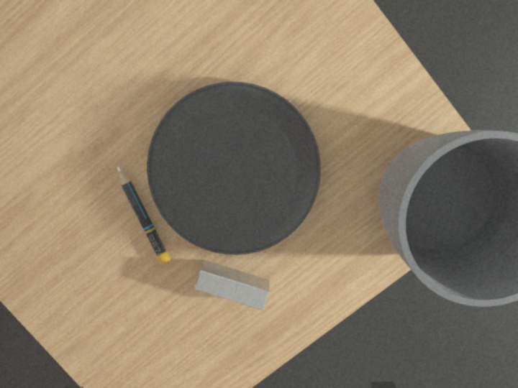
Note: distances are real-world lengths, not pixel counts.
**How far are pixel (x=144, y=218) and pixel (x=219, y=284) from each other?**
8.7cm

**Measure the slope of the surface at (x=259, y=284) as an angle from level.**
89 degrees

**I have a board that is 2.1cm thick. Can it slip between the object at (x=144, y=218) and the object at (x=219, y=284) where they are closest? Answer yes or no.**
yes

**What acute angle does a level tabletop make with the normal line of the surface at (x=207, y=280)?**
90 degrees

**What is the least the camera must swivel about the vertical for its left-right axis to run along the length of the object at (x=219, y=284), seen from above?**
18 degrees

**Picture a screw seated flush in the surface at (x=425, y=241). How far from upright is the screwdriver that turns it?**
0 degrees

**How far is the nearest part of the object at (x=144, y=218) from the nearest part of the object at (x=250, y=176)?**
1.3cm

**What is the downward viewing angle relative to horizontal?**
81 degrees

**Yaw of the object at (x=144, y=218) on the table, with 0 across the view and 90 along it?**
65 degrees

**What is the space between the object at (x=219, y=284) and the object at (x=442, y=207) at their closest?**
10.8cm

